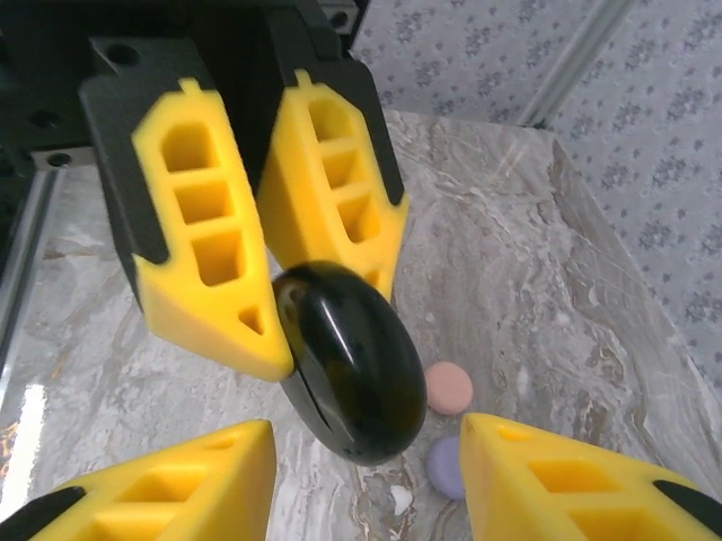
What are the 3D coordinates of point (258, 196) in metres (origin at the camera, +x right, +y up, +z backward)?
(-0.032, 0.023, -0.134)

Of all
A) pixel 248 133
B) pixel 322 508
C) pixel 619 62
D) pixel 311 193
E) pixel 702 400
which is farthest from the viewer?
pixel 619 62

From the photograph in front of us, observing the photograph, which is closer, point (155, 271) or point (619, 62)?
point (155, 271)

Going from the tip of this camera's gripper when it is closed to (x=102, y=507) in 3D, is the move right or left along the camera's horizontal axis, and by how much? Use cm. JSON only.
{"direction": "left", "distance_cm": 3.6}

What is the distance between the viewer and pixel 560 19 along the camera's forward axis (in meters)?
0.673

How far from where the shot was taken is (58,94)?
0.337ft

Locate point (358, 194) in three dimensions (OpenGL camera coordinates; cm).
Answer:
(-0.1, 1.9, -10.8)

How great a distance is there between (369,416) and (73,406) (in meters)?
0.337

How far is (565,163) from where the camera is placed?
720mm

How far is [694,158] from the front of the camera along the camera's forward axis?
560 mm

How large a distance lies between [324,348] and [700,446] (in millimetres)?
554

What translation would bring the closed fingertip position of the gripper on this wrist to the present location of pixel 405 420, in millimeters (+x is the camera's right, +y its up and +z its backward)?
(7, 6, 6)

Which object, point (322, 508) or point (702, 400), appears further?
point (702, 400)

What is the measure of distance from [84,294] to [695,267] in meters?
0.690

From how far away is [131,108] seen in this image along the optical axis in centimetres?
8.5

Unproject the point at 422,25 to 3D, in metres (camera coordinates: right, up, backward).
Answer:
(0.088, 0.361, -0.642)

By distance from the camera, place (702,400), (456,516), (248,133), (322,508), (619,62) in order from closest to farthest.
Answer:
1. (248,133)
2. (322,508)
3. (456,516)
4. (702,400)
5. (619,62)

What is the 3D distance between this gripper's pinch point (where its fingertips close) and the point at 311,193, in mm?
57

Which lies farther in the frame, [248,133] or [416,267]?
[416,267]

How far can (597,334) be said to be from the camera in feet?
1.699

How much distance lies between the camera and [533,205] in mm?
629

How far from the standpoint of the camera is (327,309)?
0.086 meters

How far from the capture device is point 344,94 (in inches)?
4.34

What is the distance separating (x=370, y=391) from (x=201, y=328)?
0.121 feet

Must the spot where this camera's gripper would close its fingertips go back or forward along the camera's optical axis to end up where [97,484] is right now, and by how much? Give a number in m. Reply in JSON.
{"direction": "back", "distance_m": 0.028}

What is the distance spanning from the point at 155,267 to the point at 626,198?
0.722m

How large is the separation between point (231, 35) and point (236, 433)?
94 mm
